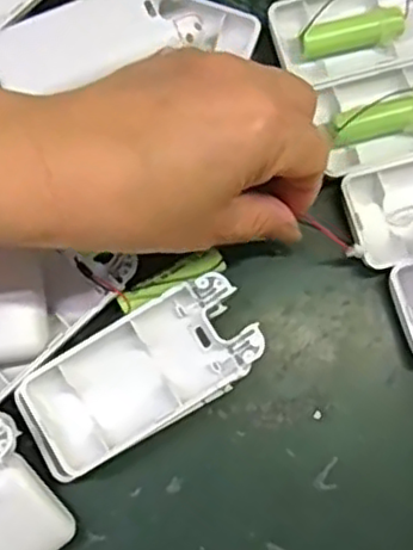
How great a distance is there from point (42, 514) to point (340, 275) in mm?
165

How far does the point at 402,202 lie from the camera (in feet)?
1.172

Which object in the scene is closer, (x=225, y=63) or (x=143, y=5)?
(x=225, y=63)

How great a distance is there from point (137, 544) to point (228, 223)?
0.465ft

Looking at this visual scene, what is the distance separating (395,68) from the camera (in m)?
0.364

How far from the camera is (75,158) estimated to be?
0.254m

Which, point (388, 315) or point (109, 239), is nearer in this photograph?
point (109, 239)

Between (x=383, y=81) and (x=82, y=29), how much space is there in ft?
0.464

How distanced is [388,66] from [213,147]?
0.139m

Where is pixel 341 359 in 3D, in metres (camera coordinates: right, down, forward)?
(0.060, 0.038, 0.346)

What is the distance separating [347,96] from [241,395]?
14.7 centimetres

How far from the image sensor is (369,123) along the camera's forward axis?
0.356 meters

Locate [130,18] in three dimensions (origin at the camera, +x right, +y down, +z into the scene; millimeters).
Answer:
(-34, -115, 349)

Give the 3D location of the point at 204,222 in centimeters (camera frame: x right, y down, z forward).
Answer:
(-0.1, -1.9, 28.5)

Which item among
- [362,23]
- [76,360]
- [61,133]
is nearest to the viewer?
[61,133]

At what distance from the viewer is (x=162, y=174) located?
10.39 inches

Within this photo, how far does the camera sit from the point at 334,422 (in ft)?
1.115

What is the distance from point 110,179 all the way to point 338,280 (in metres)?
0.138

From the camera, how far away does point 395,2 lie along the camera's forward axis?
37.1 cm

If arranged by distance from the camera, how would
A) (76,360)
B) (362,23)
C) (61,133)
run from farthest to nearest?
(362,23)
(76,360)
(61,133)

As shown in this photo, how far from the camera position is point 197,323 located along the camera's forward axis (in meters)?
0.333

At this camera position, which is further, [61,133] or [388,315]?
[388,315]

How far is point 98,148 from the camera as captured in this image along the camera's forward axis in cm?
25.8
